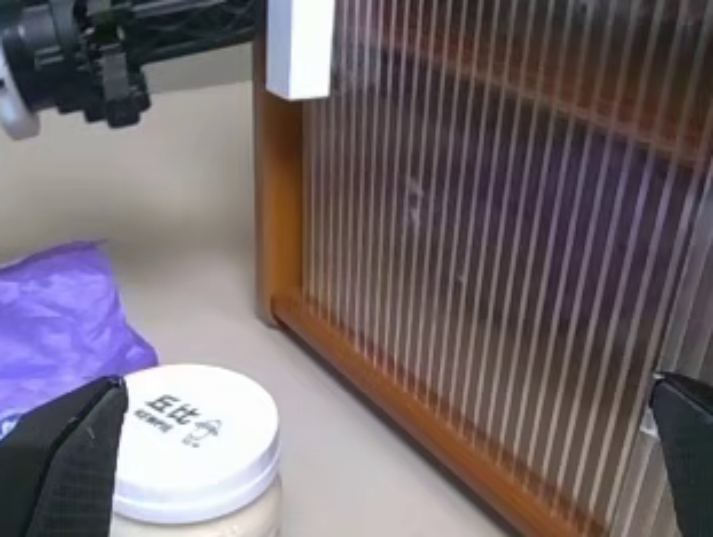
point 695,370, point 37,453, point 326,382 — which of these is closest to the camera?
point 37,453

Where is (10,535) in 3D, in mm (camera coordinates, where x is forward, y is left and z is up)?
(72, 29, -22)

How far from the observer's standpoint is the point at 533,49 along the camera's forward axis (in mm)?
270

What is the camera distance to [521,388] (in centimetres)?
30.6

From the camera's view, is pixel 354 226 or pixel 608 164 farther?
pixel 354 226

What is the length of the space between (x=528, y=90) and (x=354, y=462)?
0.540 feet

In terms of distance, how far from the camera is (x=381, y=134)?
339 mm

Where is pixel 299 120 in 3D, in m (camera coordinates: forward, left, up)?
(0.391, 0.025, 0.062)

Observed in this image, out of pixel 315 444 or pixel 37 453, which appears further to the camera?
pixel 315 444

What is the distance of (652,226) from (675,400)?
15.3cm

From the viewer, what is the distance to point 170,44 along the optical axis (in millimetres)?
347

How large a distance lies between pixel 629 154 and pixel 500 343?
0.086 metres

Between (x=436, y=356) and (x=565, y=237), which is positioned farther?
(x=436, y=356)

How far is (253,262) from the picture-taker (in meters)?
0.498

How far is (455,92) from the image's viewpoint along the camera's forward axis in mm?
303

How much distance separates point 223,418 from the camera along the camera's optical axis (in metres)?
0.240

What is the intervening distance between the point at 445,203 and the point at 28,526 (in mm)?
256

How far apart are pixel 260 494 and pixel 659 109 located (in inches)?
5.60

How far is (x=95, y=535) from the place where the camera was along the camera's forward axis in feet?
0.301

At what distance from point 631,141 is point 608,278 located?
0.041 m

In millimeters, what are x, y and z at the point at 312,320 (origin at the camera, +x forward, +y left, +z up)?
(409, 20, -24)

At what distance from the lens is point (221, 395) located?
0.248 m

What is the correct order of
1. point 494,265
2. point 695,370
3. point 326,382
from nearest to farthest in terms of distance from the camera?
point 695,370 < point 494,265 < point 326,382
